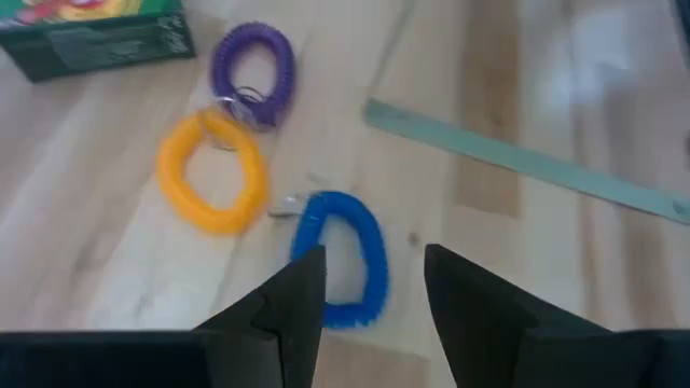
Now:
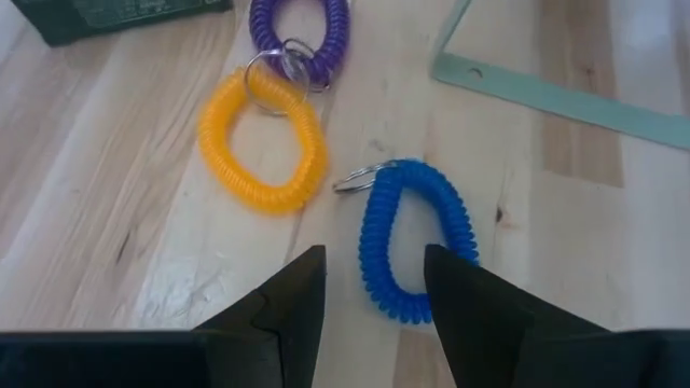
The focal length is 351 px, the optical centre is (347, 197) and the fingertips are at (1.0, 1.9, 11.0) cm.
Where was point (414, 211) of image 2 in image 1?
[339, 235]
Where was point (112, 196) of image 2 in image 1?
[76, 214]
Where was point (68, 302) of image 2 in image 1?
[28, 304]
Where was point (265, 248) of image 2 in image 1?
[207, 263]
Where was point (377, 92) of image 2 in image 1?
[317, 133]
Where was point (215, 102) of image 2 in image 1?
[172, 139]
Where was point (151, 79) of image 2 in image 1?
[120, 114]
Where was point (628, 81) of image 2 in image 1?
[530, 131]
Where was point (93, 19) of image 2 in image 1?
[72, 63]
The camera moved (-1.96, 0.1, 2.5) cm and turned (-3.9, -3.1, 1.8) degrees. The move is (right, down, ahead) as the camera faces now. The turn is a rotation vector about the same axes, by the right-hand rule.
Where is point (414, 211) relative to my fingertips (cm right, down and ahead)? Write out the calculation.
In image 1: (339, 235)
Lens distortion: small
Without the rotation = (339, 235) rotated by (3.9, 3.1, -1.8) degrees = (359, 211)
Parallax in x = 359 − 414 = -55 px
Pixels from centre = 359 − 347 = 12 px
Depth = (focal length × move right − pixels from centre × move ahead) ÷ parallax = (351 × (-1.96) − 12 × 2.5) ÷ (-55) = (-687.96 − 30) ÷ (-55) = -717.96 ÷ (-55) = 13.1 cm
Right of the camera = (x − centre x) × depth ÷ focal length = (414 − 347) × 13.1 ÷ 351 = 2.5 cm
Down from the camera = (y − centre y) × depth ÷ focal length = (211 − 197) × 13.1 ÷ 351 = 0.5 cm
Offset = (right, down, depth) − fingertips = (2.5, 0.5, 13.1) − (1.0, 1.9, 11.0) = (1.5, -1.4, 2.1) cm
Between the fingers? no
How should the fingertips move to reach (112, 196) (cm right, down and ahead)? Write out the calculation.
In image 1: (76, 214)
Lens distortion: small
Without the rotation = (76, 214) rotated by (3.9, 3.1, -1.8) degrees = (106, 198)
Parallax in x = 106 − 112 = -6 px, too small to triangulate
Depth by eye ≈ 12.1 cm
Right of the camera = (x − centre x) × depth ÷ focal length = (112 − 347) × 12.1 ÷ 351 = -8.1 cm
Down from the camera = (y − centre y) × depth ÷ focal length = (196 − 197) × 12.1 ÷ 351 = 0.0 cm
Offset = (right, down, depth) − fingertips = (-8.1, 0.0, 12.1) − (1.0, 1.9, 11.0) = (-9.1, -1.9, 1.1) cm
Between the fingers? no
